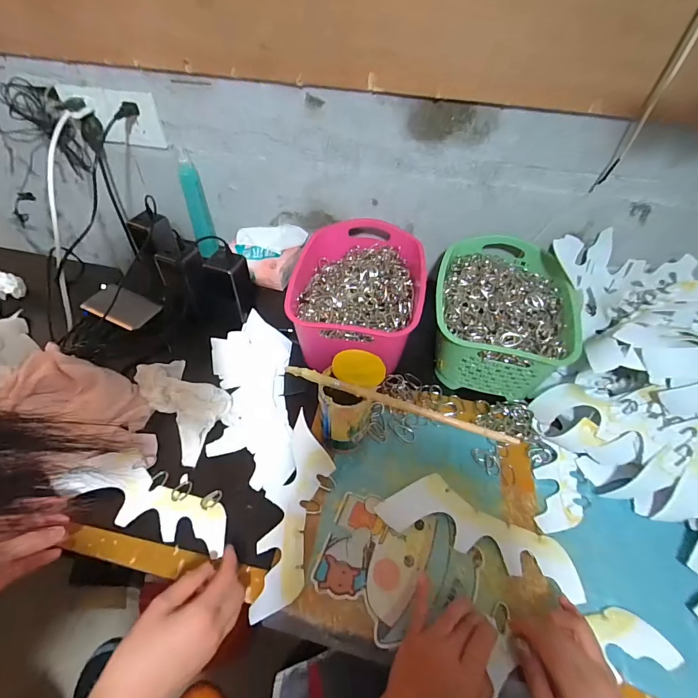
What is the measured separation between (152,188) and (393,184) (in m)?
0.474

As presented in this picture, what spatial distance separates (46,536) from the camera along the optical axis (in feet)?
1.218

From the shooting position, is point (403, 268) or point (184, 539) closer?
point (184, 539)

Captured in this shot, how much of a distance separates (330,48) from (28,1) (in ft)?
1.474

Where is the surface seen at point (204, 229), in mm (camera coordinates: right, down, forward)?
(-287, -237, 743)

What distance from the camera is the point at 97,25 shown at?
21.79 inches

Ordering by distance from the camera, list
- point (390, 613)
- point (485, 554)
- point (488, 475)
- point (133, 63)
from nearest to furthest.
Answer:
1. point (390, 613)
2. point (485, 554)
3. point (488, 475)
4. point (133, 63)

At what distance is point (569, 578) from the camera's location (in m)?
0.425

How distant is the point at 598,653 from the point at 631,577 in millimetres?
123

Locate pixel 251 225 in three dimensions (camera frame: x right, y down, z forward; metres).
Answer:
(-0.199, -0.252, 0.767)

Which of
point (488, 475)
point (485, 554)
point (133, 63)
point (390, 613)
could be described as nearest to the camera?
point (390, 613)

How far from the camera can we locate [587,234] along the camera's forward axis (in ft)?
2.135

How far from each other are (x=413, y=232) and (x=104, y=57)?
56.8 centimetres

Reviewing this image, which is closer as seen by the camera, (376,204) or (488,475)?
(488,475)

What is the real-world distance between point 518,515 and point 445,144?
538 mm

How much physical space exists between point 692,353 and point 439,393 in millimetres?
311

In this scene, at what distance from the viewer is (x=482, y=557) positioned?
44.2 centimetres

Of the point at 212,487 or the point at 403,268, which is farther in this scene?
the point at 403,268

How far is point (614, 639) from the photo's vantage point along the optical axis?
400 mm

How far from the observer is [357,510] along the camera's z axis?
1.535 feet

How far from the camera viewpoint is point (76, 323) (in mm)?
630

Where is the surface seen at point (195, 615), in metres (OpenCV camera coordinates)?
(-0.135, 0.234, 0.328)

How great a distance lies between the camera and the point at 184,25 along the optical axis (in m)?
0.531
